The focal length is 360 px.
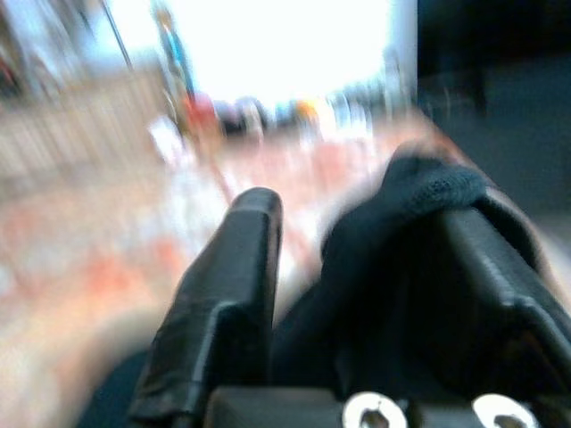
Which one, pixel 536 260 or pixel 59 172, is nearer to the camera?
pixel 536 260

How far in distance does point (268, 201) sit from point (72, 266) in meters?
0.61

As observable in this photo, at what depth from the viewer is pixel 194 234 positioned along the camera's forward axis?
1.955 feet

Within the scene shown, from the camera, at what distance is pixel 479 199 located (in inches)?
2.81

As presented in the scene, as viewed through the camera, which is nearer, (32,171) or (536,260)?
(536,260)

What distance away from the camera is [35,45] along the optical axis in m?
0.97

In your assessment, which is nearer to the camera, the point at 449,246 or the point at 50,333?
the point at 449,246

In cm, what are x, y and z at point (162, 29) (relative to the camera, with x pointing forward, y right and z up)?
(111.6, -38.8, 56.3)

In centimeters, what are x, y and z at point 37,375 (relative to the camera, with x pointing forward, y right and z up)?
(36.7, -25.6, -17.0)

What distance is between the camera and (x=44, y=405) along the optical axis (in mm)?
329

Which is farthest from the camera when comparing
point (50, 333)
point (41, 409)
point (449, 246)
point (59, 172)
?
point (59, 172)

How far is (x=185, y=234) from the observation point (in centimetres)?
60.0

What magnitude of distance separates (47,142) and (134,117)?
0.932ft

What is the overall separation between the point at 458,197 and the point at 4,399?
450 mm

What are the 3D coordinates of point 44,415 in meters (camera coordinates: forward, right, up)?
(0.318, -0.215, -0.182)

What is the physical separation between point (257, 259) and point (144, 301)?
17.17 inches

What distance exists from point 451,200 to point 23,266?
0.75m

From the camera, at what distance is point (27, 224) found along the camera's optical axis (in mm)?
857

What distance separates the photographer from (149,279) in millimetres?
496

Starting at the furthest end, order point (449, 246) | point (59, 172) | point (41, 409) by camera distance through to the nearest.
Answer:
point (59, 172) → point (41, 409) → point (449, 246)

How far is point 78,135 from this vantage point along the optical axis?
0.84m

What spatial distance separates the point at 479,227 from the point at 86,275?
593 millimetres

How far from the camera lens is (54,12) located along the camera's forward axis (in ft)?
3.44
